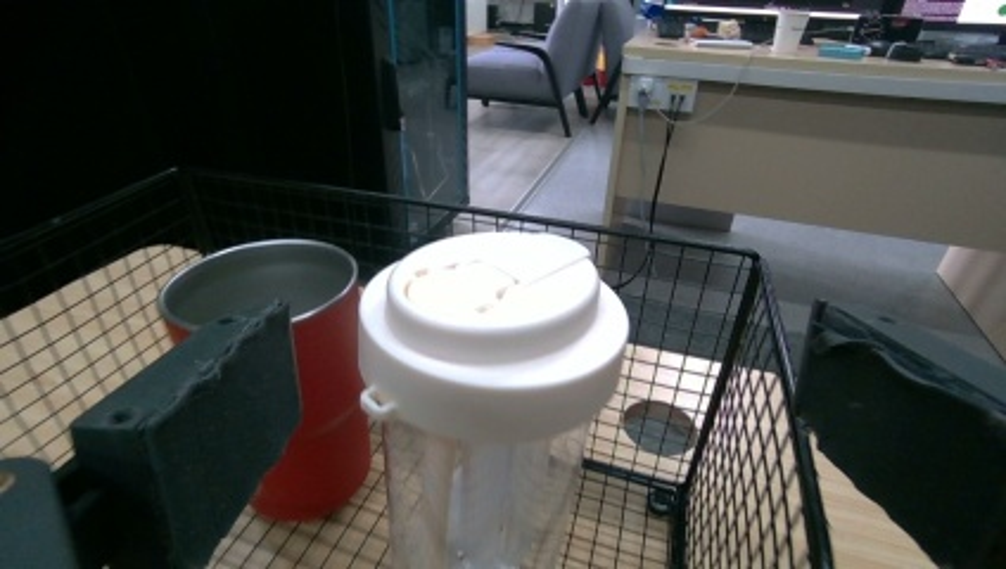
Given a 5 cm finger opening, is the lid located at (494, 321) narrow enough?
a. No
b. Yes
a
From the camera's view, does the lid sit to the right or to the left of the red cup?
a. right
b. left
a
quick depth q: does the lid need to go farther from the cam or closer to the cam to get to the red cup?
a. closer
b. farther
b
